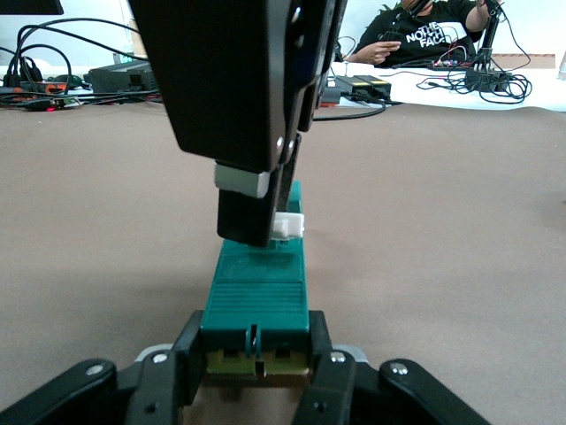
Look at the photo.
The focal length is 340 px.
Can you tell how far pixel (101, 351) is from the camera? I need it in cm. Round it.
Maybe 16cm.
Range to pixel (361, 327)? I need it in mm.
About 171mm from the camera.
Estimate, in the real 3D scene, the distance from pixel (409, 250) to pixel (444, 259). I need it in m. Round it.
It comes to 0.02m.
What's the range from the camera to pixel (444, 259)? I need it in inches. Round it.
Looks like 9in.
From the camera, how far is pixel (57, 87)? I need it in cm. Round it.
Roughly 69cm from the viewpoint.
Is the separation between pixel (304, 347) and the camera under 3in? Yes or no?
no
